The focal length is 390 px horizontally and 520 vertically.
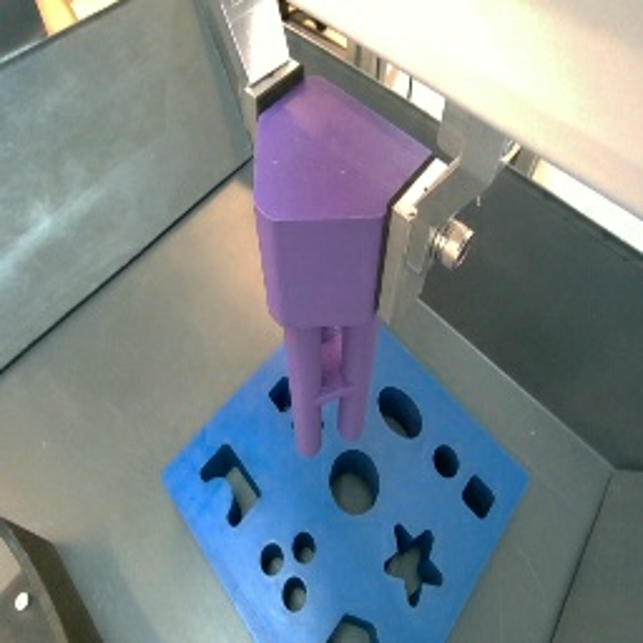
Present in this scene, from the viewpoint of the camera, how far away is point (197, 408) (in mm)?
429

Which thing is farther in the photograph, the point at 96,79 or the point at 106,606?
the point at 96,79

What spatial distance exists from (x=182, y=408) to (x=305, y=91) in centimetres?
35.1

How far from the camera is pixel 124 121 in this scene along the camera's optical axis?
46.4 cm

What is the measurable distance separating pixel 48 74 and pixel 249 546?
403mm

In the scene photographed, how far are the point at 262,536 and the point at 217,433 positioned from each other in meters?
0.082

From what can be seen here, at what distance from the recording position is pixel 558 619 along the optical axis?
343 millimetres

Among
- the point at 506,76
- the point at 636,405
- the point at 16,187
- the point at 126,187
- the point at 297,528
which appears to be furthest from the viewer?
the point at 126,187

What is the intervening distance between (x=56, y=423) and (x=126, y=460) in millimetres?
91

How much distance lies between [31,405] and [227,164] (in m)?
0.346

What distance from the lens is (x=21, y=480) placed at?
1.292 feet

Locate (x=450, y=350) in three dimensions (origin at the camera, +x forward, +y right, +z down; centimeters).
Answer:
(46.2, 16.1, 2.6)

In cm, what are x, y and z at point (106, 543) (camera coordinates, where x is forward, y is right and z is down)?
(36.9, -19.7, 15.9)

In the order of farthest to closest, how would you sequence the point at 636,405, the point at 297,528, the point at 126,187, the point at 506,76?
the point at 126,187, the point at 636,405, the point at 297,528, the point at 506,76

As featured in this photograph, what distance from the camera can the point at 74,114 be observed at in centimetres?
42.4

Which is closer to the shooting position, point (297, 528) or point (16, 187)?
point (297, 528)

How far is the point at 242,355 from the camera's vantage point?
459 millimetres

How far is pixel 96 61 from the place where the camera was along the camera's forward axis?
0.425m

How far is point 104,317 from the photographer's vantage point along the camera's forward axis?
48.0 centimetres

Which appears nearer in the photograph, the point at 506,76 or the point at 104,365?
the point at 506,76

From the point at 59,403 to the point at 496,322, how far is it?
0.487 metres

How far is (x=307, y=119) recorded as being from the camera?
129 mm

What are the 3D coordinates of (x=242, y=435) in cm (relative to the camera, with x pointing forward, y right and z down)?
(36.2, -6.6, 7.9)
